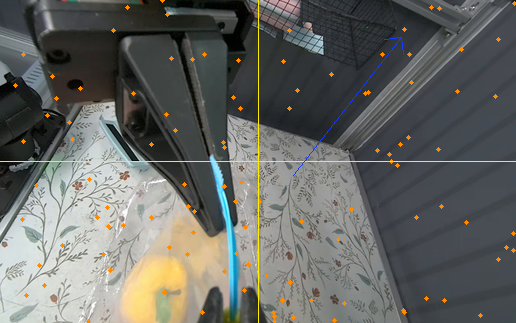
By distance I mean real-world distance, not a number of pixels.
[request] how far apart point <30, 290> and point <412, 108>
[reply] 82.6 centimetres
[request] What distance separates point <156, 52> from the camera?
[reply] 9.4 centimetres
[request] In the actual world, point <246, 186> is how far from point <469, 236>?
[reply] 41.5 centimetres
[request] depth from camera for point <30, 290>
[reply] 31.7 centimetres
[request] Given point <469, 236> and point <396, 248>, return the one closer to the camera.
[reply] Point <469, 236>
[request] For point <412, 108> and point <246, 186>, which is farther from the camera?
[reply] Point <412, 108>
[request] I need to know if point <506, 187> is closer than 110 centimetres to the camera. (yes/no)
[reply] Yes
